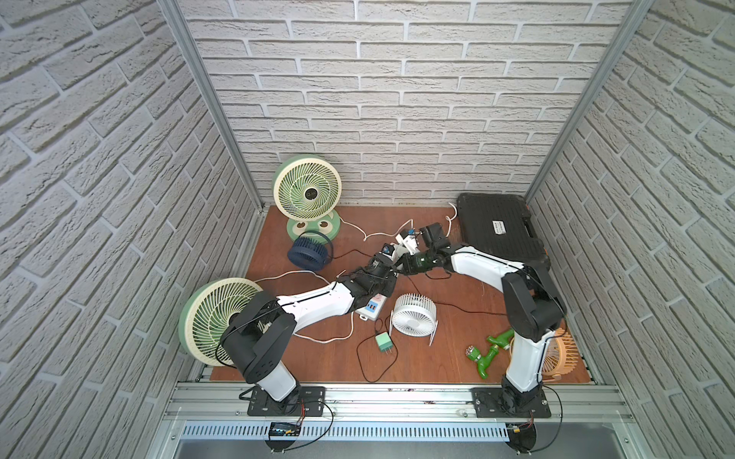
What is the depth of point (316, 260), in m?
0.935
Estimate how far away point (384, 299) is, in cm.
92.4
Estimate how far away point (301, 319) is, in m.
0.492
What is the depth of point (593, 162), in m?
0.871
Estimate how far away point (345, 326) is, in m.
0.891
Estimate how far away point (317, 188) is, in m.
0.937
